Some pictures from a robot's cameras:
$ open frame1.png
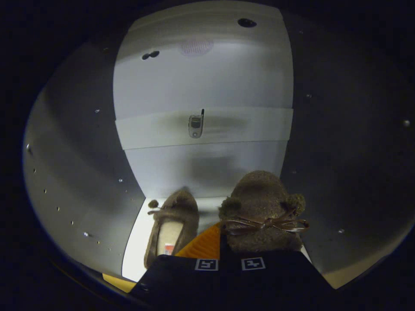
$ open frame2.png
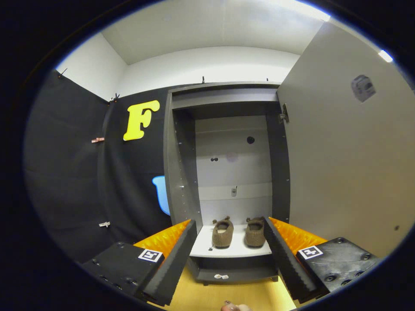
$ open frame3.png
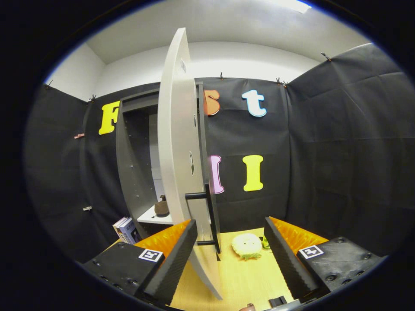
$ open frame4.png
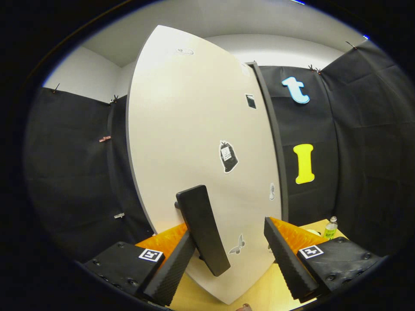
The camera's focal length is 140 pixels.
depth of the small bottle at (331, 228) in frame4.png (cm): 34.3
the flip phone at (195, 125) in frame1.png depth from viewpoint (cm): 23.8
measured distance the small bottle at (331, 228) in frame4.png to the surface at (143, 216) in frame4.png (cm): 112.5
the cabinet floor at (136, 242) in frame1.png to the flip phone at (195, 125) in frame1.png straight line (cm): 28.1
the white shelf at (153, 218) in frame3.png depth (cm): 52.8
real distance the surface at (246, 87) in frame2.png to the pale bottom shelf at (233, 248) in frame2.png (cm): 58.5
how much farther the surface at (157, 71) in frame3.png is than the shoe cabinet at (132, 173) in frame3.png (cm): 32.6
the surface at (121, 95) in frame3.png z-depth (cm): 88.8
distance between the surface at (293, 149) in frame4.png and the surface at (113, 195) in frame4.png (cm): 128.5
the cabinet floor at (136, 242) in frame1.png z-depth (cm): 20.0
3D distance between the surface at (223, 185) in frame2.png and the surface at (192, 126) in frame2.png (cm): 33.8
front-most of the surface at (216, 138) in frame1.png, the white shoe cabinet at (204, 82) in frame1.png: white shoe cabinet at (204, 82) in frame1.png
